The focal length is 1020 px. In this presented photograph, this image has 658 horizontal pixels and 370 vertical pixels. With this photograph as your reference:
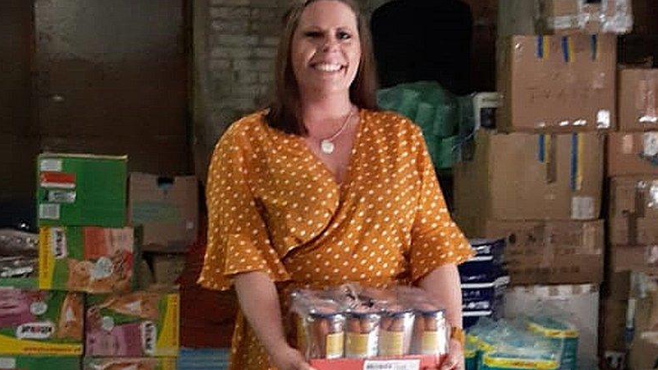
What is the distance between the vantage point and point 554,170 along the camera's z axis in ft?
12.9

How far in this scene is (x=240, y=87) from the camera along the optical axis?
5.63 meters

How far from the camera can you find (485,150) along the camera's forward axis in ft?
13.0

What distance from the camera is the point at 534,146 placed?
3890mm

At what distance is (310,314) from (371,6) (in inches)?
170

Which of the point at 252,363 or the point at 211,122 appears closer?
the point at 252,363

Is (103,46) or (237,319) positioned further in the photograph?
(103,46)

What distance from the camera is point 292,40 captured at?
1748mm

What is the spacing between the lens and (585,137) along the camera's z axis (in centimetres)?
392

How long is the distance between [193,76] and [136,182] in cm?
110

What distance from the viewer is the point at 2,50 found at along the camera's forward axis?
19.2 feet

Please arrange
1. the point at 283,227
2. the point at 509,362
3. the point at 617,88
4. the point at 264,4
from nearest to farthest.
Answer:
the point at 283,227
the point at 509,362
the point at 617,88
the point at 264,4

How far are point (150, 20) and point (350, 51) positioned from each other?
433 centimetres

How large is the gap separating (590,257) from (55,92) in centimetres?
333

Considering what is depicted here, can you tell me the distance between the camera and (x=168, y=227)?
5.04 m

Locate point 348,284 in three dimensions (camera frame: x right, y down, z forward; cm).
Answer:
(3, 17, 168)

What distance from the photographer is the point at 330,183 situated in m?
1.70

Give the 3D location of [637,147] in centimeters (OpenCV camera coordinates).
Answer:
(121, -15, 396)

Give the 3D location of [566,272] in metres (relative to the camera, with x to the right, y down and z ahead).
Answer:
(0.93, 0.34, 3.96)

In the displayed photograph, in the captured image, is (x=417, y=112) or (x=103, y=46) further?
(x=103, y=46)

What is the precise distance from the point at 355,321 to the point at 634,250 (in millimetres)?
2699

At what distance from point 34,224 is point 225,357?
4.02ft

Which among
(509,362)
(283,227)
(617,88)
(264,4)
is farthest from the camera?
(264,4)
